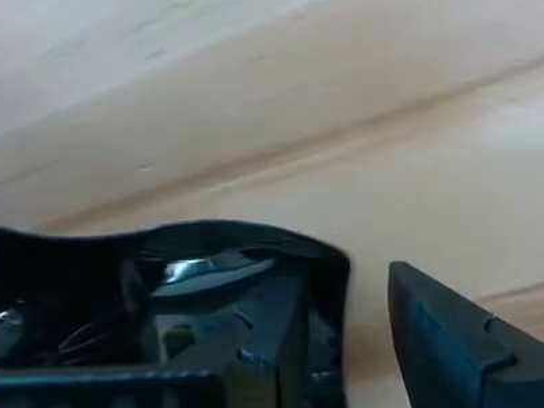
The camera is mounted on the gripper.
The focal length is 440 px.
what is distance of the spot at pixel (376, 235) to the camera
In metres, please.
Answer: 0.116 m.
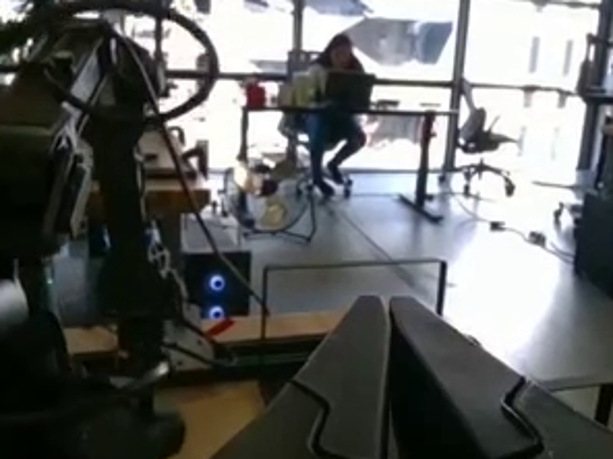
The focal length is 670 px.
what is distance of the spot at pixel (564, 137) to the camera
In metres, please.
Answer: 5.086 m.
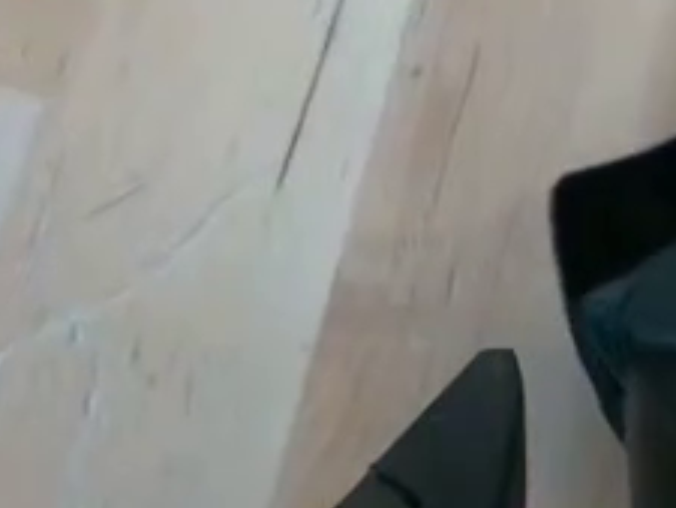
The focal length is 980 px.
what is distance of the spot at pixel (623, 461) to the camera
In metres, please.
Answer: 0.153 m.
